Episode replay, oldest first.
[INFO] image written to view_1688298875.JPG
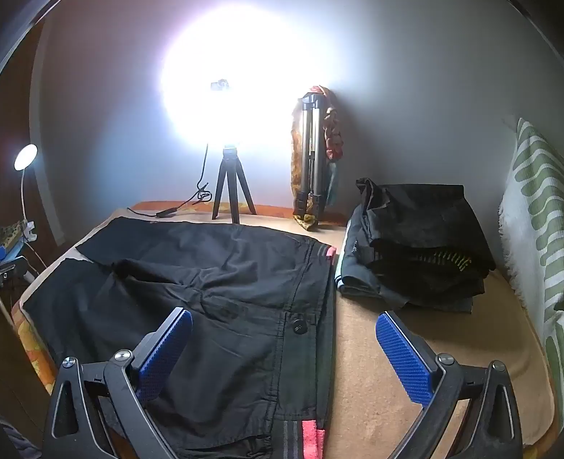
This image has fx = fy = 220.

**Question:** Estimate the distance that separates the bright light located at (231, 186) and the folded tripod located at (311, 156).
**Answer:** Roughly 18.9 cm.

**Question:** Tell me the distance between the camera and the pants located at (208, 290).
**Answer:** Estimated at 30.2 cm.

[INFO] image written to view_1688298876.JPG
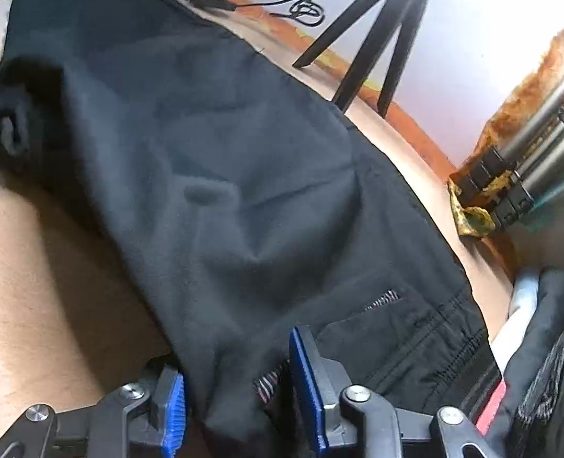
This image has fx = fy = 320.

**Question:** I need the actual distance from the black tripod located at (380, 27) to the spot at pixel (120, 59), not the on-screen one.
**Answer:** About 20.9 cm.

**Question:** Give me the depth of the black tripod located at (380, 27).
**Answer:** Its depth is about 22.6 cm.

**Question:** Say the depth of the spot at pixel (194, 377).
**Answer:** About 9.0 cm from the camera.

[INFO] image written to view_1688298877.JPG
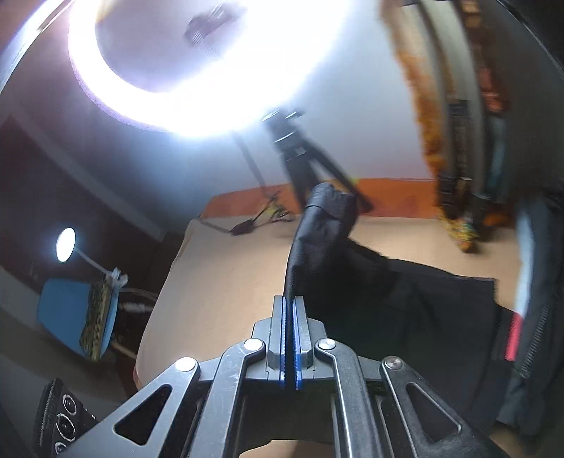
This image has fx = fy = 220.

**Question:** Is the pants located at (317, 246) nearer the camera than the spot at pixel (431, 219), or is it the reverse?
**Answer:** The pants located at (317, 246) are the nearer one.

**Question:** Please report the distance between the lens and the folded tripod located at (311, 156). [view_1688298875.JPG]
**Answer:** About 48.4 cm.

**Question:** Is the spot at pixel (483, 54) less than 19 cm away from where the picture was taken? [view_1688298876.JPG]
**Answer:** No

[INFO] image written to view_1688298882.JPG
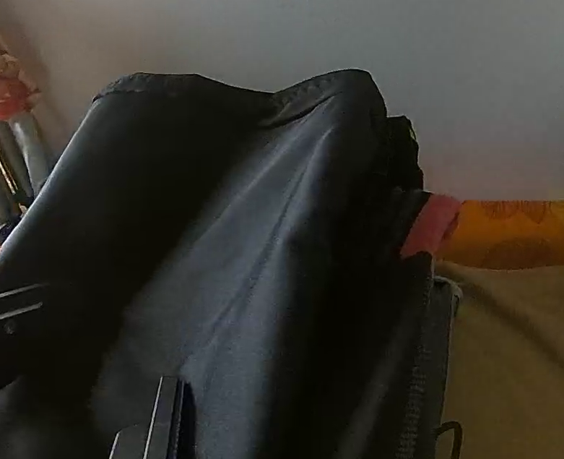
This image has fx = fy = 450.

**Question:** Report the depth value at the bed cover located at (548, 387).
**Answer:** The depth is 23.9 cm.

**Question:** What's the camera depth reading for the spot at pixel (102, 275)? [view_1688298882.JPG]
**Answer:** About 16.2 cm.

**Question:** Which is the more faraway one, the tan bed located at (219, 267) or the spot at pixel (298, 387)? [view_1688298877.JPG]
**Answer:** The tan bed located at (219, 267) is more distant.

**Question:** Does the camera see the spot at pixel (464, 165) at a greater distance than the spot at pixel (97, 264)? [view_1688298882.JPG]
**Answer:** Yes

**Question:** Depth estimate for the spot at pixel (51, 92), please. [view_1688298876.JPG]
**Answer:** I'd estimate 12.7 cm.

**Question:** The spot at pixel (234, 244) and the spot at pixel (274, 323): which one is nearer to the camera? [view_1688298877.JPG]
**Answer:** The closer one is the spot at pixel (274, 323).

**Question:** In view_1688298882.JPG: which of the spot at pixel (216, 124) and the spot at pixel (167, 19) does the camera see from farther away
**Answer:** The spot at pixel (167, 19) lies farther out.

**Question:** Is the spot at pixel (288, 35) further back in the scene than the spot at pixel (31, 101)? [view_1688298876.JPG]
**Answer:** Yes

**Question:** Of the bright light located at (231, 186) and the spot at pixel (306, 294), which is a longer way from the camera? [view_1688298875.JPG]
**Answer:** It's the bright light located at (231, 186).

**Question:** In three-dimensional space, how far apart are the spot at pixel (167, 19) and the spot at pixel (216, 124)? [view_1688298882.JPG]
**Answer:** About 16.9 cm apart.

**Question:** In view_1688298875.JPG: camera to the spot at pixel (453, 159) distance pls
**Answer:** Its depth is about 42.8 cm.

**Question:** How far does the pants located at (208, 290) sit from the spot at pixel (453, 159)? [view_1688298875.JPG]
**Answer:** Just about 62.3 cm.

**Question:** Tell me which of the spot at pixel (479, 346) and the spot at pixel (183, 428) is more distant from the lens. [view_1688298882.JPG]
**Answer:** The spot at pixel (479, 346) is further away.

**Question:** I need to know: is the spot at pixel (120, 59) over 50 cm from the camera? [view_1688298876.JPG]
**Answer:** No

